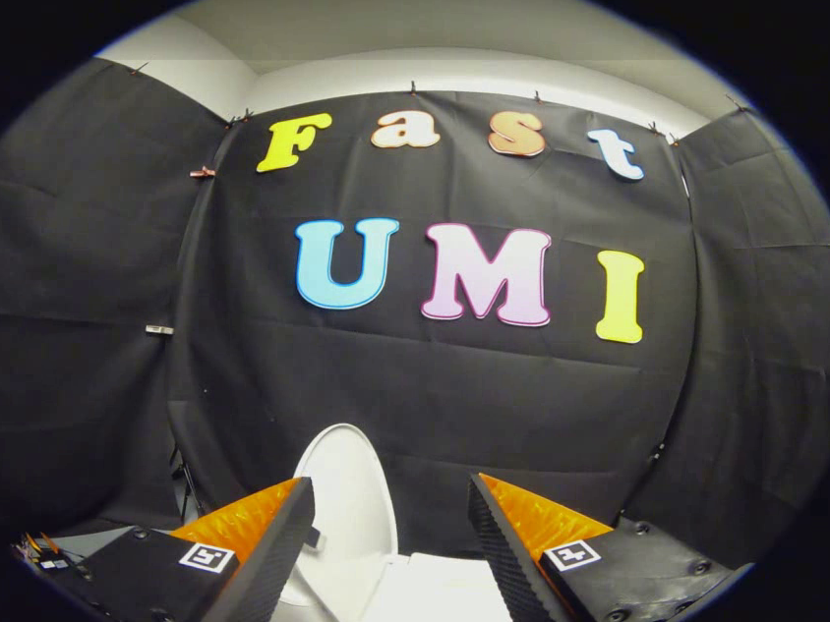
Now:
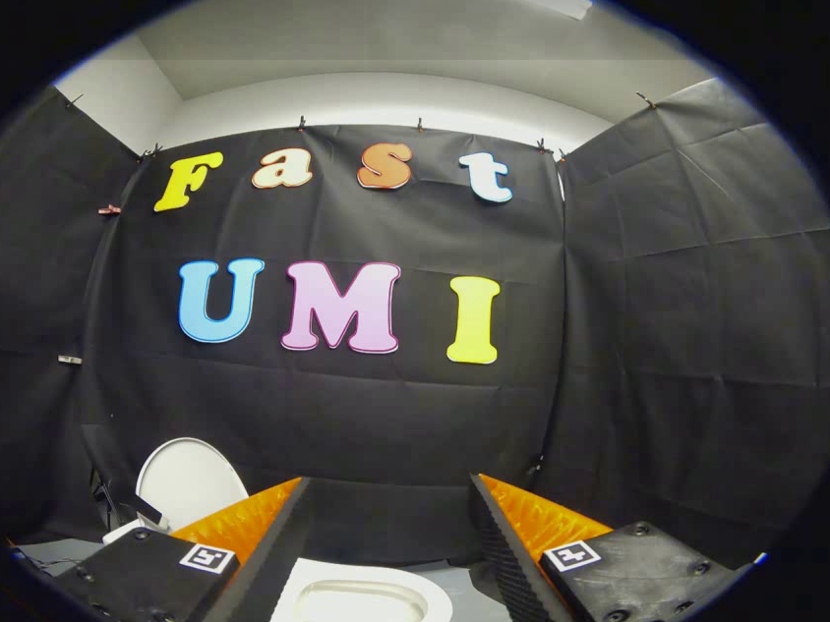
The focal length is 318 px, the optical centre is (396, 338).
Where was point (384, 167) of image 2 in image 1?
[515, 134]
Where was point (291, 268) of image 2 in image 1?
[431, 230]
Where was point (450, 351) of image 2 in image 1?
[599, 327]
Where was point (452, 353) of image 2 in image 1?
[601, 330]
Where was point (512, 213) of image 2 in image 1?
[644, 192]
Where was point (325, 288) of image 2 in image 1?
[470, 252]
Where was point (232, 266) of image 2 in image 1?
[361, 226]
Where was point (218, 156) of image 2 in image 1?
[326, 117]
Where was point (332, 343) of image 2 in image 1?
[480, 313]
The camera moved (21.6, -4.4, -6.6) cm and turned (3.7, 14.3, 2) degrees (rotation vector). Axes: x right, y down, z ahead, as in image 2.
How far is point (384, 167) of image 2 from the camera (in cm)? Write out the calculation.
In image 1: (515, 134)
Lens distortion: too large to triangulate
Estimated depth ≈ 98.4 cm
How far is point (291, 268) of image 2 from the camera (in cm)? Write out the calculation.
In image 1: (431, 230)
Lens distortion: too large to triangulate
Estimated depth ≈ 96.6 cm
